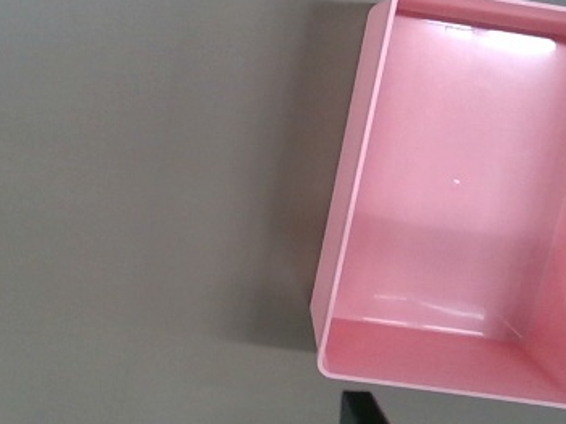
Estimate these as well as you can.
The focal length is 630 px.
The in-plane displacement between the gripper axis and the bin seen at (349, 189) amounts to thirteen centimetres right and one centimetre up.
